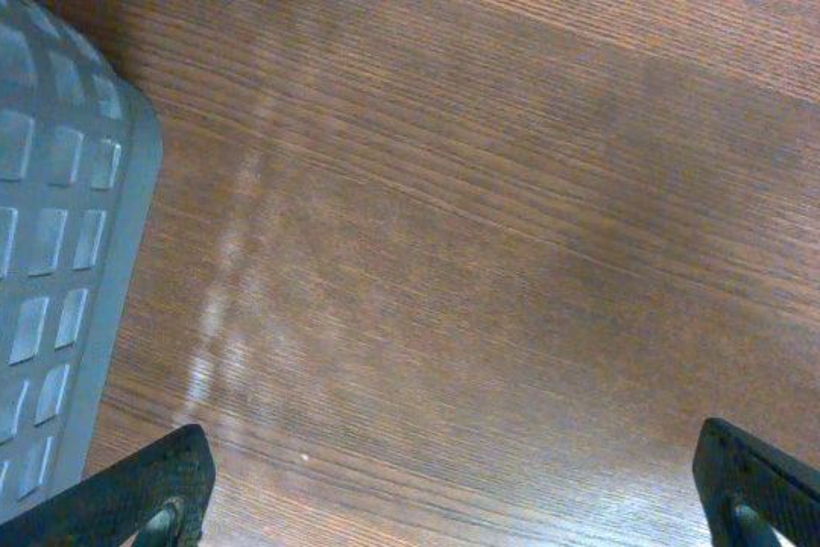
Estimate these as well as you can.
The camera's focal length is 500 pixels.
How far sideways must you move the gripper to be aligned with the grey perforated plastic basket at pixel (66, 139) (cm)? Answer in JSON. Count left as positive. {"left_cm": 14.7}
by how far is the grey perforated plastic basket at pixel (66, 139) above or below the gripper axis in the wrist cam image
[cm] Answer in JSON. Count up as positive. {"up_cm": 3.7}
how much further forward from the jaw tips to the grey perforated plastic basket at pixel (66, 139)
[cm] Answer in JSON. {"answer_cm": 11.7}
